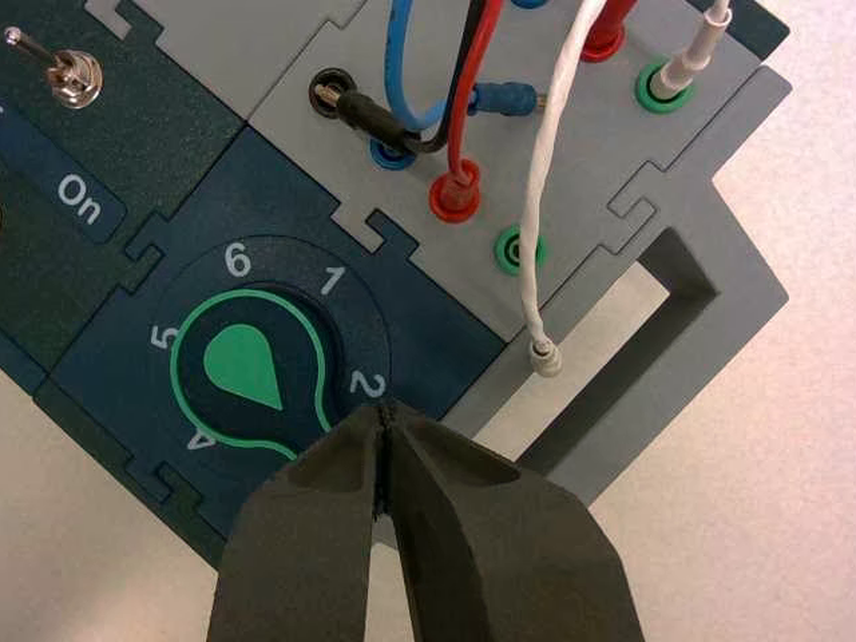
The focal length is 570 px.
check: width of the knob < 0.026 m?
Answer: no
